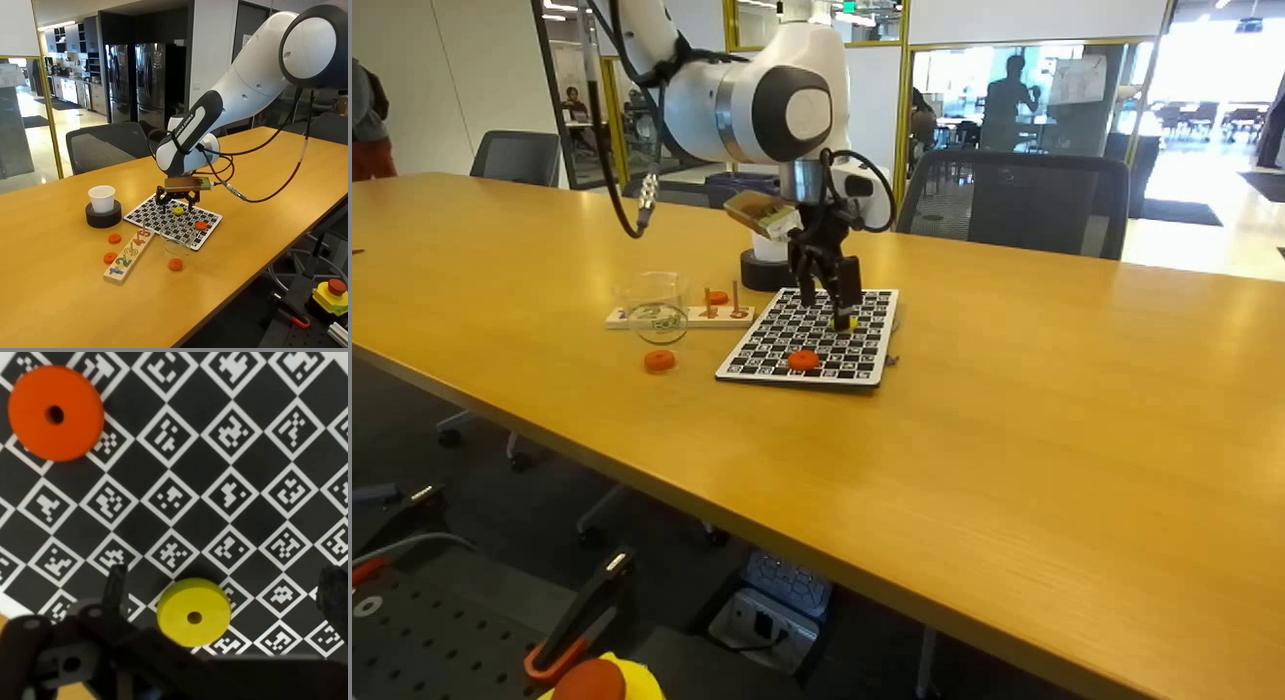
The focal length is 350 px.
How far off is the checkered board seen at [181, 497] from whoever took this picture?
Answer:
Around 16.4 centimetres
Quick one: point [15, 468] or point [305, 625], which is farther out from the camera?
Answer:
Point [305, 625]
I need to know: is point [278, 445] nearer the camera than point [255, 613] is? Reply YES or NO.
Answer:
YES
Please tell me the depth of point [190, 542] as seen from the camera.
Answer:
Around 17.2 centimetres
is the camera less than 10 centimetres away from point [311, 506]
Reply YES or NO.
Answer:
NO
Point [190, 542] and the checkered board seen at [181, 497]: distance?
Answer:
Around 2.3 centimetres
